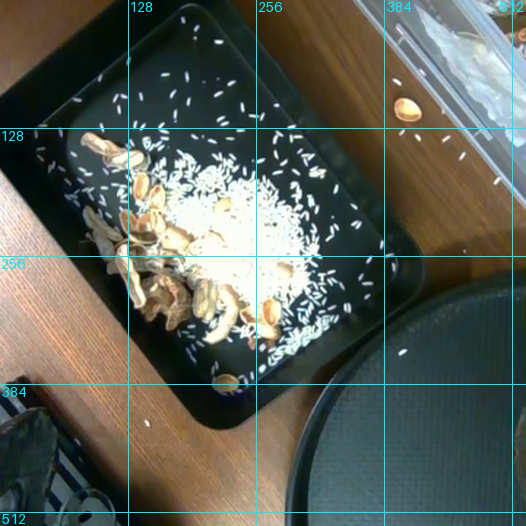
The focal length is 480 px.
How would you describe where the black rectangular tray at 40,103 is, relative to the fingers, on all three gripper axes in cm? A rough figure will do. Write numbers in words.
Left: eighteen centimetres, up: three centimetres and forward: twenty-eight centimetres

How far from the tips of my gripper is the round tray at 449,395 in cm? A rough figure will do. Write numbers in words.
Twenty-nine centimetres

